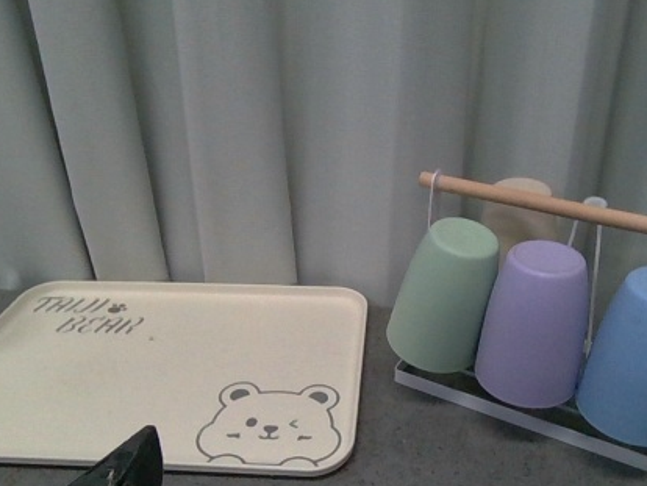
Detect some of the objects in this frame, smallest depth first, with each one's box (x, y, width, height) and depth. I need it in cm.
purple cup: [475, 241, 114, 167]; 42.4 cm
light green cup: [386, 217, 113, 156]; 46.8 cm

